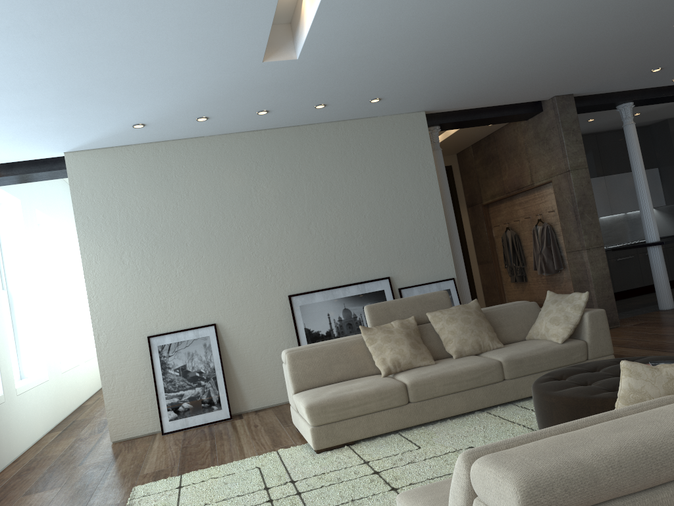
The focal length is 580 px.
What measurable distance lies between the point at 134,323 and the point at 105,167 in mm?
1642

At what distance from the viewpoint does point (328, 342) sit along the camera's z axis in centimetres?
500

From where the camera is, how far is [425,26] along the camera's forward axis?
4.48 m

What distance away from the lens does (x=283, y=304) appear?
637 cm

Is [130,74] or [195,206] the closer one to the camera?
[130,74]

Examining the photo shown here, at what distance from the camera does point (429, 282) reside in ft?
22.2

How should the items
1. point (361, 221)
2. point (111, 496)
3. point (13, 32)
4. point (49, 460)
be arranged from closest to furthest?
point (13, 32) → point (111, 496) → point (49, 460) → point (361, 221)

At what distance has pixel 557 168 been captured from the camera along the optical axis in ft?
24.8

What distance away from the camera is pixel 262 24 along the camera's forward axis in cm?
394

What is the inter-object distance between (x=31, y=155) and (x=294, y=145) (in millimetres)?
2700

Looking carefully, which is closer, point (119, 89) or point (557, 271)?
point (119, 89)

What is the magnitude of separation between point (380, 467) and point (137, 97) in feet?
11.4

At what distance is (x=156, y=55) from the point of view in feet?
13.5

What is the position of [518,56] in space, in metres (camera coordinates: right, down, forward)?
(1.75, -1.88, 5.60)

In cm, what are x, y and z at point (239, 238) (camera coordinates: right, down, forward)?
(-105, -15, 633)

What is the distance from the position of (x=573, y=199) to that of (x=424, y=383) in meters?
4.14

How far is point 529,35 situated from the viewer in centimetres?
509

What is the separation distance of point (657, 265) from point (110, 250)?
7025 millimetres

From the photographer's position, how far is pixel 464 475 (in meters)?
1.56

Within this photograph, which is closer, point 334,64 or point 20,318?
point 334,64

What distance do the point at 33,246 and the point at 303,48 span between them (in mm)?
5482

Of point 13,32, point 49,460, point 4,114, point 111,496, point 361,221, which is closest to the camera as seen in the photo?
point 13,32

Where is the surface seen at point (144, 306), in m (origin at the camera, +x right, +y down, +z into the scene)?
(-1.99, 0.56, 6.04)
